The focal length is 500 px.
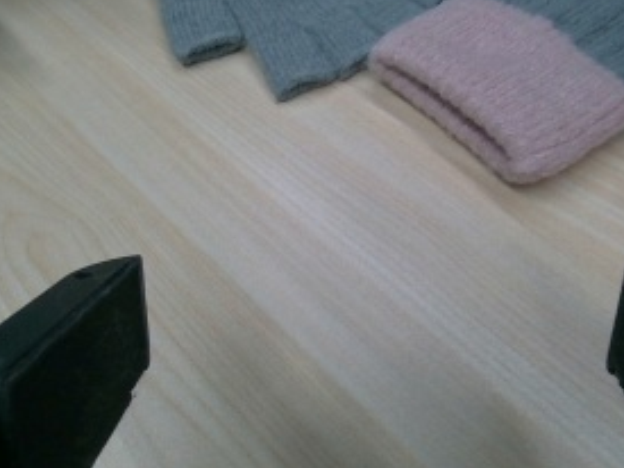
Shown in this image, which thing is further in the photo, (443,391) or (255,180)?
(255,180)

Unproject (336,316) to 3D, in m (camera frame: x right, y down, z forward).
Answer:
(0.007, 0.023, 0.138)

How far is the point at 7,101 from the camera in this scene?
0.652ft

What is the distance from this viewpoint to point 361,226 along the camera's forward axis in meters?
0.153

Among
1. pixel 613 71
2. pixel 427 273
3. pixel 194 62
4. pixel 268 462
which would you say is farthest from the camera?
pixel 194 62

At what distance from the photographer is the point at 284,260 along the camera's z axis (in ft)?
0.490

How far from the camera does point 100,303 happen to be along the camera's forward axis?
0.242ft

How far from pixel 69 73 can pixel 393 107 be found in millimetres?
133

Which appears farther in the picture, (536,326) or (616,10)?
(616,10)

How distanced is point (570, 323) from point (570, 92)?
0.075m

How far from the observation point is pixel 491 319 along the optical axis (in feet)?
0.438

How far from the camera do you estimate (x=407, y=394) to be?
125 millimetres

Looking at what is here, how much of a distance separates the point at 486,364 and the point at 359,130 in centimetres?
8.9

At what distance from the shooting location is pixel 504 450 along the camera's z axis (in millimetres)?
116

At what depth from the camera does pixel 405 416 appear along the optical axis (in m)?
0.123

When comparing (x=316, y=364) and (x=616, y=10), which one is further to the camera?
(x=616, y=10)

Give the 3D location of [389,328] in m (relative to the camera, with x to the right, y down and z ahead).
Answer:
(0.021, 0.026, 0.135)

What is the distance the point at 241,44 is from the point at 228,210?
79 millimetres

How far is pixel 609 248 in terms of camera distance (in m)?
0.141

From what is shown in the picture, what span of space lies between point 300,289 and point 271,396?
0.031 m

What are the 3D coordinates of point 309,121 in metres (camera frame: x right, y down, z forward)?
(-0.001, -0.041, 0.179)

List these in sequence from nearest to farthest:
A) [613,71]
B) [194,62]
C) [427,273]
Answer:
[427,273] → [613,71] → [194,62]
